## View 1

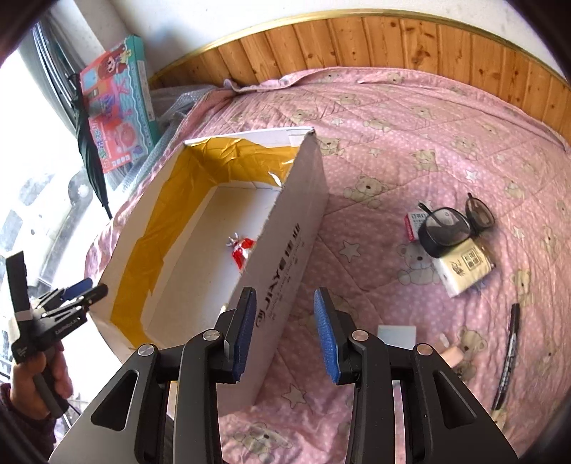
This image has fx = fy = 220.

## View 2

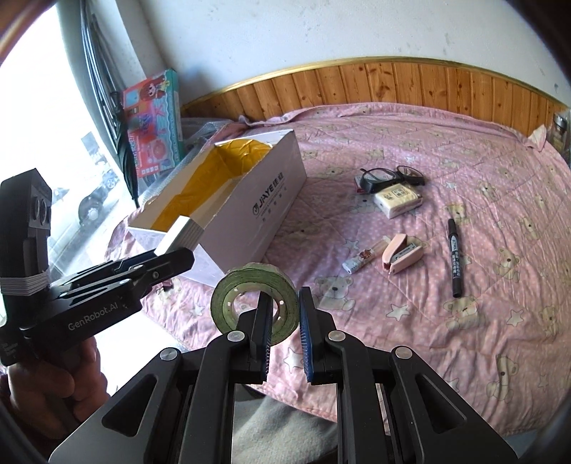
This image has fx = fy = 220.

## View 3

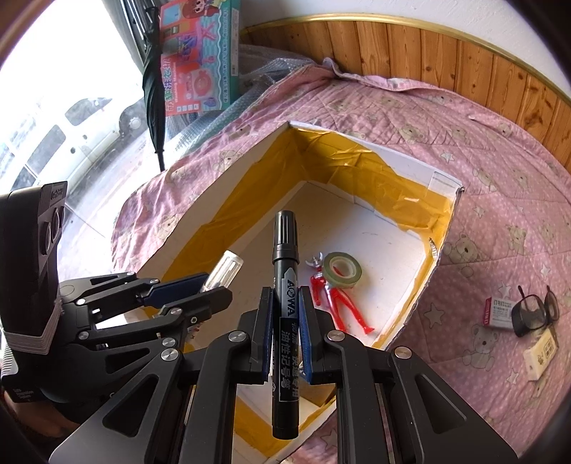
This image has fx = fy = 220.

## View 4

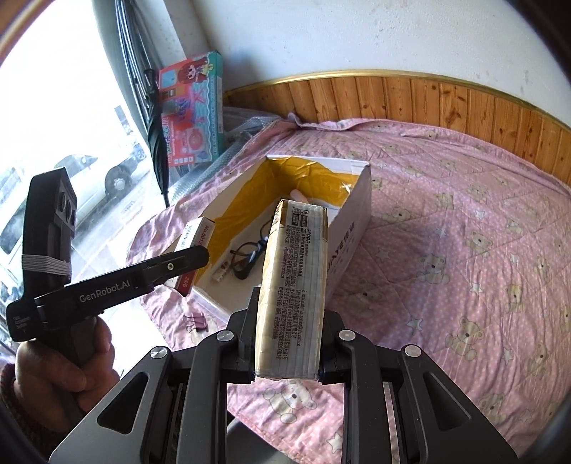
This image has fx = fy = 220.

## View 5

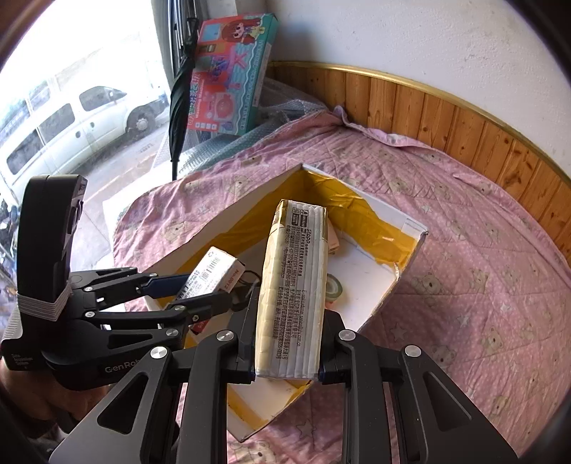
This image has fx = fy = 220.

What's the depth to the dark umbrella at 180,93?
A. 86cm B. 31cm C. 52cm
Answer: C
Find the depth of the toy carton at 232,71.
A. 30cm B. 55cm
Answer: B
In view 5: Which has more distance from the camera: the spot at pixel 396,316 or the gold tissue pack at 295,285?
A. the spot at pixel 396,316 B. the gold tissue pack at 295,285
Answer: A
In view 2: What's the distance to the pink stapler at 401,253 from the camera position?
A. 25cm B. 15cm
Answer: A
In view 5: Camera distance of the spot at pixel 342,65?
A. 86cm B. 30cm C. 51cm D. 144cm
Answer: C
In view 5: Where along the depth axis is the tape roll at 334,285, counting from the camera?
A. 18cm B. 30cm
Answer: B
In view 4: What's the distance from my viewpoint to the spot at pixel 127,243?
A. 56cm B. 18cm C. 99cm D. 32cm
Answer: A
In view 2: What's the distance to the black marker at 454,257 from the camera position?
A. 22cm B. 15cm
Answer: A
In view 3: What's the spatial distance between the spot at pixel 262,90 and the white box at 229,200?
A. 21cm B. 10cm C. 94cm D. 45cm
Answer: D
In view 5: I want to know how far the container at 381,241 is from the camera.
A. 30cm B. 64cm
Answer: A
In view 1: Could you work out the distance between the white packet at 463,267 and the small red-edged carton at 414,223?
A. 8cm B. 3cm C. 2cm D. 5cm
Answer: A
